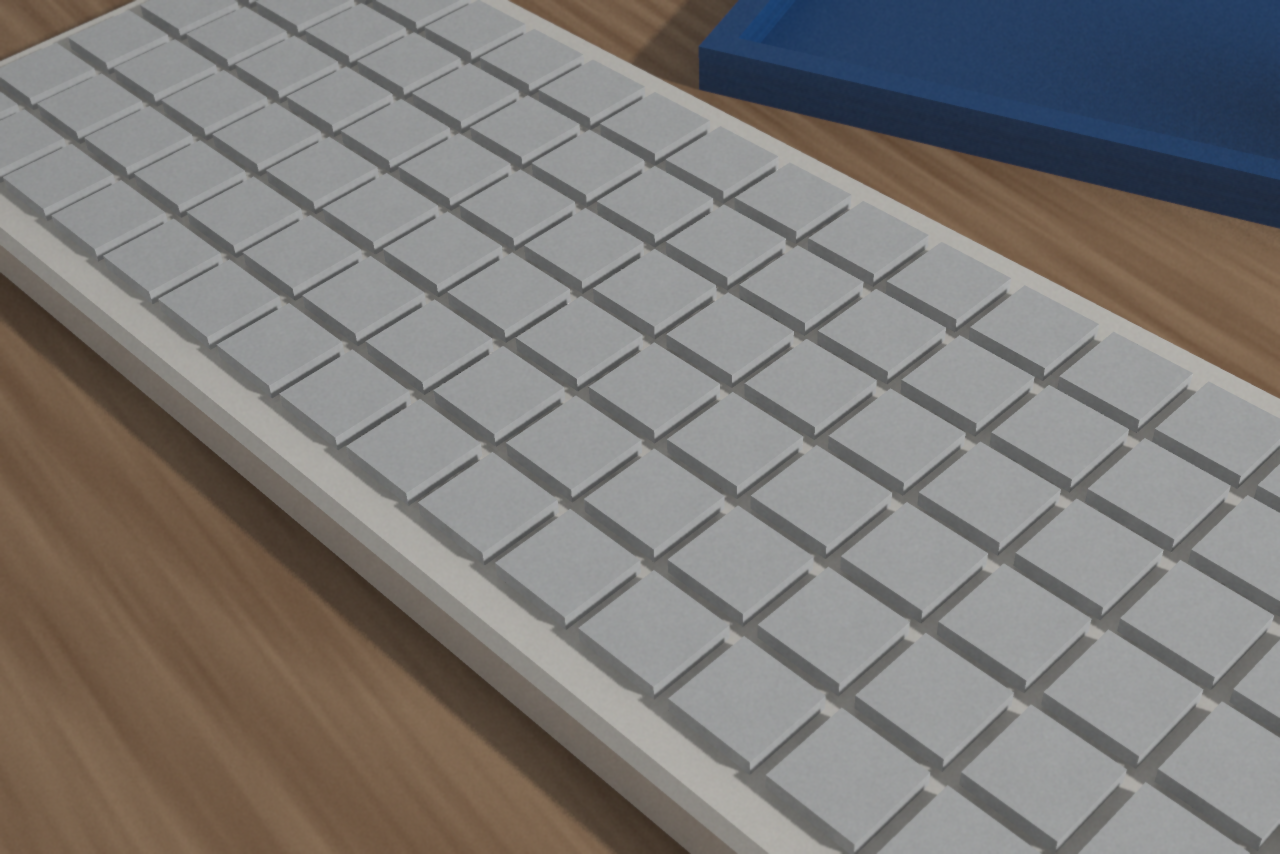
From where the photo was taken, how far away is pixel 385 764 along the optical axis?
26.4cm

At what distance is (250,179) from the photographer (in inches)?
13.66

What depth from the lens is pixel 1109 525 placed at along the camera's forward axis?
0.888 feet

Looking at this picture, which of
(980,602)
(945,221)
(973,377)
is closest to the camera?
(980,602)

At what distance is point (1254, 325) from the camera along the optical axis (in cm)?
32.9

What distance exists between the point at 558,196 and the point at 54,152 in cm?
10.7

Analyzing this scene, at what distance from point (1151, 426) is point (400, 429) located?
126mm

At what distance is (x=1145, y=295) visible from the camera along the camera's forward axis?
1.106 feet

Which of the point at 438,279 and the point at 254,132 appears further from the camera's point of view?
the point at 254,132

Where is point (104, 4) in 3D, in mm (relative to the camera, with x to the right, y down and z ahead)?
(-134, -106, 434)

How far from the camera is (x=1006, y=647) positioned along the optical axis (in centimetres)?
25.4

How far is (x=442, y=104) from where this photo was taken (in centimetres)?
36.4

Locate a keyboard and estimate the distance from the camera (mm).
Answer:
[675,427], 294 mm

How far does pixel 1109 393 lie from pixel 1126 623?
5.0cm

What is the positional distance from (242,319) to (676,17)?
15.3 cm

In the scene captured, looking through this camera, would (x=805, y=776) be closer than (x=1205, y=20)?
Yes

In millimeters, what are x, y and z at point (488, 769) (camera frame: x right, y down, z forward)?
(-23, 52, 262)

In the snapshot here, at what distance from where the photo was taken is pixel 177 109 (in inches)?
14.43
